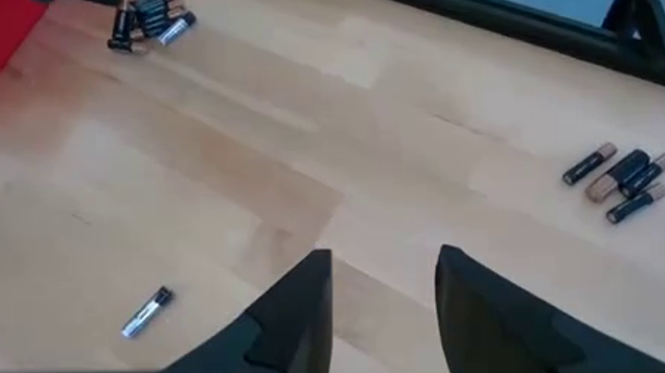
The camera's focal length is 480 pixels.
Q: Estimate the real-world distance between the point at x=661, y=108 and the point at x=227, y=71. (in inches)
A: 14.2
Q: I'd like the distance from the camera to the point at x=661, y=108. (in inches)
A: 13.9
Q: Distance between the point at x=46, y=206 and the point at x=639, y=218 please
(in inches)
A: 18.5
